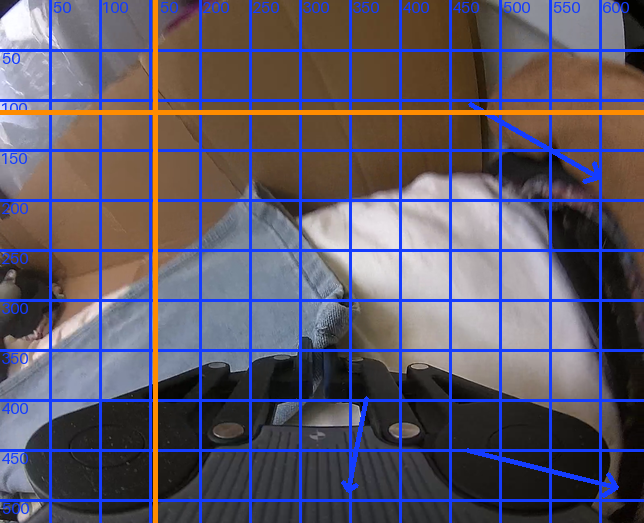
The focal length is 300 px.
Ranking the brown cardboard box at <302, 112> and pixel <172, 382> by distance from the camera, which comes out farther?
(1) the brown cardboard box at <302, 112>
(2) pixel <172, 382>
1

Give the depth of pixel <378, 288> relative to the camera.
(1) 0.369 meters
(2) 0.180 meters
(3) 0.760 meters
2

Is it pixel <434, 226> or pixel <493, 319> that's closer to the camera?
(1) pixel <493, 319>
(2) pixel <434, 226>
1

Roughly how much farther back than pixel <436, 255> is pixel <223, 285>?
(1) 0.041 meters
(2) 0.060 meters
2

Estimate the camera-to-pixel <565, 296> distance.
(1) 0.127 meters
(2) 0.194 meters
1

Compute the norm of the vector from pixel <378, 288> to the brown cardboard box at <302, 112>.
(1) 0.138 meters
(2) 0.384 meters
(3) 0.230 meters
1

